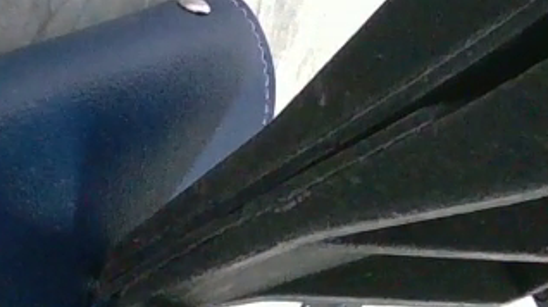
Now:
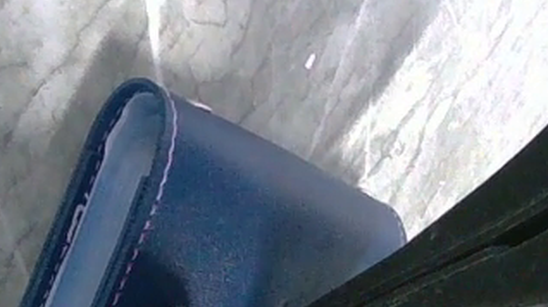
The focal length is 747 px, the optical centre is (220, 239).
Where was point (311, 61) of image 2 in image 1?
out of view
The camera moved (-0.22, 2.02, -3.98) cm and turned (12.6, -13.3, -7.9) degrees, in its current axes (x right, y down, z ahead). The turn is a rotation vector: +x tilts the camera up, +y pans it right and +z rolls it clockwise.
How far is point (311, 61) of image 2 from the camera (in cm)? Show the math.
Same point in image 1: out of view, so can't triangulate
Depth ≈ 18.9 cm
